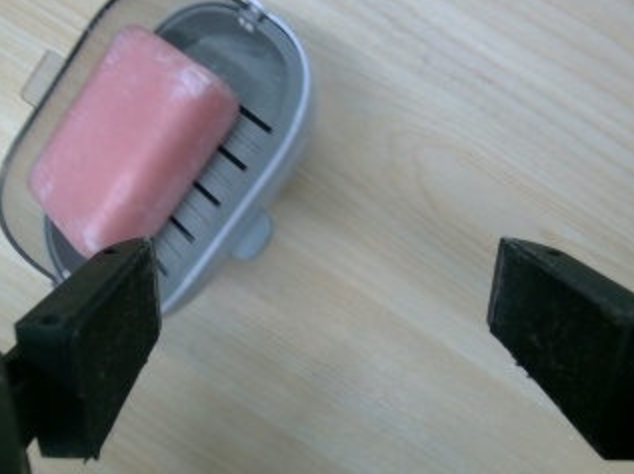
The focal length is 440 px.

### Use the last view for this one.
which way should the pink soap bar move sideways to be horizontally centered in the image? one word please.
right

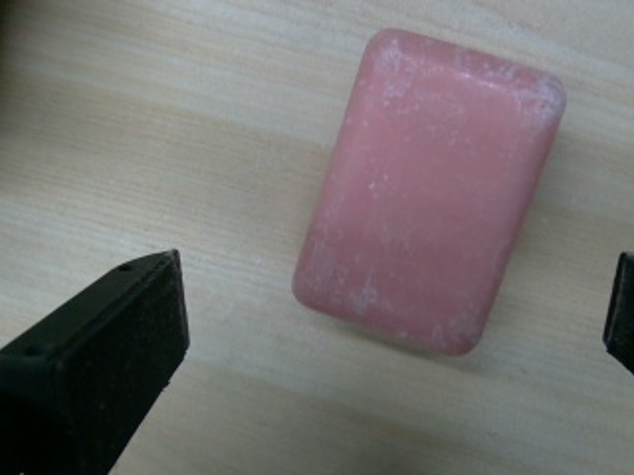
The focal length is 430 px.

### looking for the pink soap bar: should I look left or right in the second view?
right

